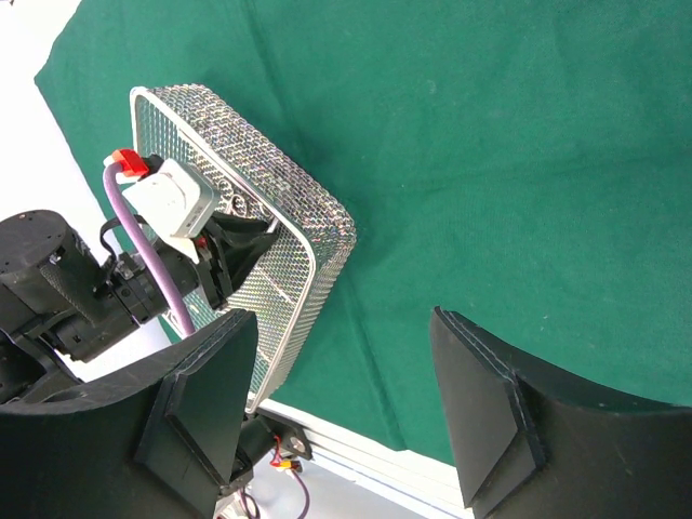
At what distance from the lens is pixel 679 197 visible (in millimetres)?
213

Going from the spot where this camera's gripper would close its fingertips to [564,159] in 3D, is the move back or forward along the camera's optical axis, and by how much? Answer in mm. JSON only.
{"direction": "forward", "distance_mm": 91}

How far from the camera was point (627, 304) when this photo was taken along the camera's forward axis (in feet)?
0.828

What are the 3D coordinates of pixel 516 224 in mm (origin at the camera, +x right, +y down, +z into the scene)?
(113, -22, 277)

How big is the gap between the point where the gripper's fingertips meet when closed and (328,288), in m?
0.256

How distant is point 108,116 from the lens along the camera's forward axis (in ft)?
1.963

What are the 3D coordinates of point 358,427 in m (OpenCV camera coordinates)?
(0.018, 0.210, 0.525)

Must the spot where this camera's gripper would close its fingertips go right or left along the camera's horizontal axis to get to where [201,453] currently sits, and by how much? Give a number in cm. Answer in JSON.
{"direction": "left", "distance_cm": 2.9}

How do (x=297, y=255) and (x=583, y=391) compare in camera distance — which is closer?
(x=583, y=391)

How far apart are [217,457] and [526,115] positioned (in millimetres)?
235

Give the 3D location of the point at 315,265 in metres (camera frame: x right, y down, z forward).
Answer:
(-0.022, 0.006, 0.324)

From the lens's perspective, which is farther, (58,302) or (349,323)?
(349,323)

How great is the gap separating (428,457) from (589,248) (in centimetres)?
30.8

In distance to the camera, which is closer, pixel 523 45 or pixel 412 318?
pixel 523 45

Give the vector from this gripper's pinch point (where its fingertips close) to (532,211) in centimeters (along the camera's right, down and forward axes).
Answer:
(12.2, -4.8, 11.7)

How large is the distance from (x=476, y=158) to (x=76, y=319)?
0.302 metres

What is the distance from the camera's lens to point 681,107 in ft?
0.650

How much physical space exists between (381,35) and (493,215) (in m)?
0.141

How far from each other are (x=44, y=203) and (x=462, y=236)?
0.762 meters

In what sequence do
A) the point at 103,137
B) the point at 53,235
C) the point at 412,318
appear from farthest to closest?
1. the point at 103,137
2. the point at 412,318
3. the point at 53,235

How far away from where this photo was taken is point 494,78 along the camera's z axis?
247 mm

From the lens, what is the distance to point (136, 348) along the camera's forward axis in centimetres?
85.4

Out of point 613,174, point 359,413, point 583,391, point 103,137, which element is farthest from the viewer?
point 103,137

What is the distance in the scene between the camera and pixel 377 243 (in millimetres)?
365

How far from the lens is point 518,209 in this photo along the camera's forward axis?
272mm

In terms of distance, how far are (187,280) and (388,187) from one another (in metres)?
0.180

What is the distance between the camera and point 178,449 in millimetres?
81
